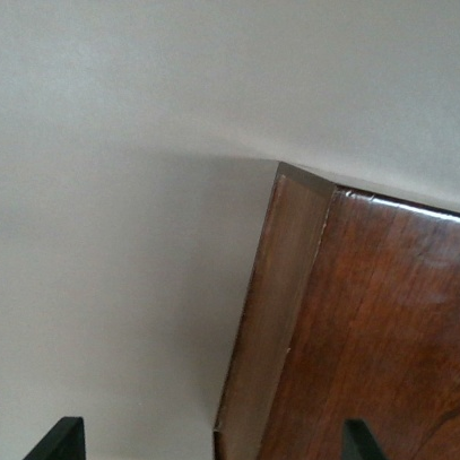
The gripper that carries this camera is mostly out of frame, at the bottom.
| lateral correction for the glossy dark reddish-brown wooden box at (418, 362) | Right |
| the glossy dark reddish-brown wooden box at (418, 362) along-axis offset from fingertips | 14.5 cm |
